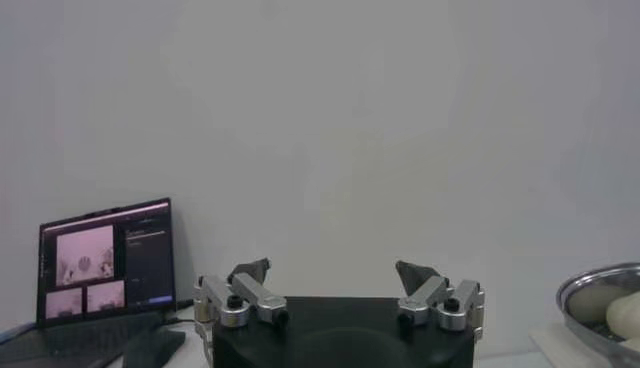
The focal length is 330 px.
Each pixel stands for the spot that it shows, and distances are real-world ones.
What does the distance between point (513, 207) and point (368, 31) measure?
47.5 centimetres

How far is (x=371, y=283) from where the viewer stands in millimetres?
704

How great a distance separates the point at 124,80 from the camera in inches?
31.30

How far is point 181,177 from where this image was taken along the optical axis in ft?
2.532

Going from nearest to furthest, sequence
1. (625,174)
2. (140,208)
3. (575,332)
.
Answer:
(575,332) < (625,174) < (140,208)

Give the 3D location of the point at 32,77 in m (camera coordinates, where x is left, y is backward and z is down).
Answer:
(0.730, -0.830, -0.284)

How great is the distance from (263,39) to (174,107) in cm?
26.2

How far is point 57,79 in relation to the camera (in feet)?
2.692

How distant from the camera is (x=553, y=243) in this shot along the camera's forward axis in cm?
64.9

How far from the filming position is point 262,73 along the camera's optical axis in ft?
2.445

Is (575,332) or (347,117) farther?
(347,117)

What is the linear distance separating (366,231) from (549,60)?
0.502 metres

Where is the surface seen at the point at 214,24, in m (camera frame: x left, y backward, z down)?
(0.246, -0.763, -0.383)

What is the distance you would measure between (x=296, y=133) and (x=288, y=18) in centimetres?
26.0

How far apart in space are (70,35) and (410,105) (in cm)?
84.7

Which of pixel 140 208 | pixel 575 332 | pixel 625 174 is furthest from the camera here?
pixel 140 208

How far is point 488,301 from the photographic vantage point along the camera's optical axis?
671 mm

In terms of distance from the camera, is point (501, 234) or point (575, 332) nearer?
point (575, 332)

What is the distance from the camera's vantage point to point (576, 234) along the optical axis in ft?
2.103

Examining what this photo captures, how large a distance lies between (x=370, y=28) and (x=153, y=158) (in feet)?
1.902

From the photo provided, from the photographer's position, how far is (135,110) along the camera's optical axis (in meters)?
0.791

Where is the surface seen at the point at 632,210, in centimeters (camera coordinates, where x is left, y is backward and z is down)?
(-59.3, -62.1, 4.0)
